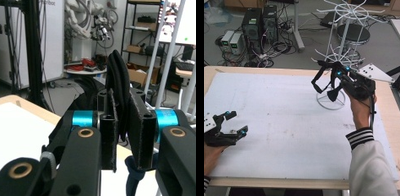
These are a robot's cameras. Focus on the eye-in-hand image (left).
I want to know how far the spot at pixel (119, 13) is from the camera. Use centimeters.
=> 321.7 centimeters.
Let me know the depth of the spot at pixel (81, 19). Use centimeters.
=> 288.8 centimeters.
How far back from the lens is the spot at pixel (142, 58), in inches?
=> 122.0 inches.
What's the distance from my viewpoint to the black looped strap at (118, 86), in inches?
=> 4.1 inches.
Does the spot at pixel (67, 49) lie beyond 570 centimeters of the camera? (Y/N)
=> N.
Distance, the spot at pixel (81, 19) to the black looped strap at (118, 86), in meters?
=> 3.061 meters.
